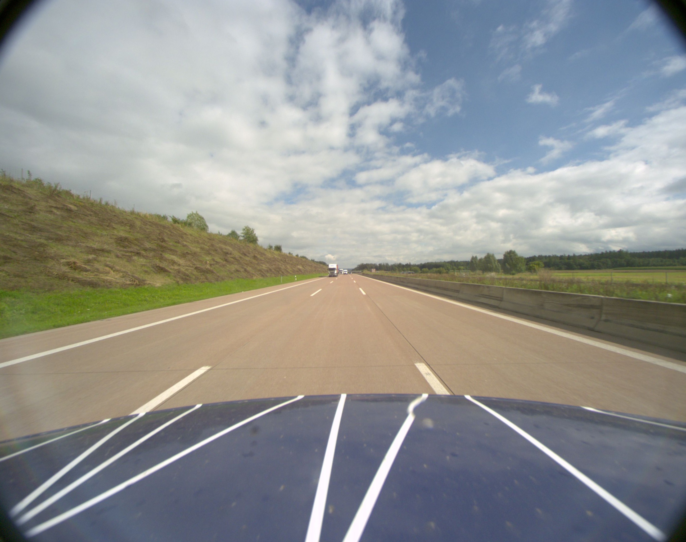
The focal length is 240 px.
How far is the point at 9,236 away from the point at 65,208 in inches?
334

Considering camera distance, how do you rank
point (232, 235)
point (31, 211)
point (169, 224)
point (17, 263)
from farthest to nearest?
point (232, 235) > point (169, 224) > point (31, 211) > point (17, 263)

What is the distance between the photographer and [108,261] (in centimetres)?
1717

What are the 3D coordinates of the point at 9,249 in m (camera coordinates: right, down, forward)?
(-17.42, -1.25, 12.53)

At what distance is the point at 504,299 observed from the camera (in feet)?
29.7

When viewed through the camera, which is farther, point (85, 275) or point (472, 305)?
point (85, 275)

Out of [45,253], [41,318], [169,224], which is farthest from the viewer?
[169,224]

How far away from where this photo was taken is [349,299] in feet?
46.1

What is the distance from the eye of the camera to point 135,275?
17561mm

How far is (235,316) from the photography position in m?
9.69

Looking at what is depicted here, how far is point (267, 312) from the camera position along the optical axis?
10.5 metres

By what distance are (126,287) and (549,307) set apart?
2184 cm

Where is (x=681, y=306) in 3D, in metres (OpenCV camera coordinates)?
(6.23, 0.60, 4.45)

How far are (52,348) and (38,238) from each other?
1519 cm

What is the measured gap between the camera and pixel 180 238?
32.2 m

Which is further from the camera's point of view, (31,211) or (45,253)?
(31,211)

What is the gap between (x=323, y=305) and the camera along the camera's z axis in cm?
1211

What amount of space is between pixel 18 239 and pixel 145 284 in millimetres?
6160

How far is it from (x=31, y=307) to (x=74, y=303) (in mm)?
1482

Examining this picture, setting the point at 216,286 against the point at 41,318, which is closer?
the point at 41,318

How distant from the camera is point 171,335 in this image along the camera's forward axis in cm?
676

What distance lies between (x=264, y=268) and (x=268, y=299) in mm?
34402

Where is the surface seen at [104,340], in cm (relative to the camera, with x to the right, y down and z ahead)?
(-644, 180, 648)
